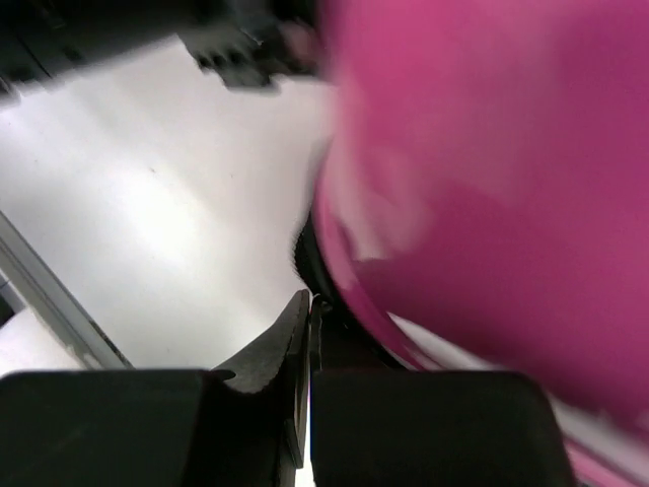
If you measured straight from the point at (214,220) to the point at (137,179) with a ruler, what would you get?
5.8 centimeters.
Does the point at (94,266) appear deeper in the image than the point at (247,357)?
Yes.
What is the distance between the camera and the point at (104,230)?
25.0 centimeters.
need distance the point at (94,266) to the point at (247,357)
20.7 centimeters.
Please give distance of the point at (272,239) from the point at (104,230).
10.7 centimeters.
I'd like the distance from the camera to the point at (272,239).
24.2 centimeters.
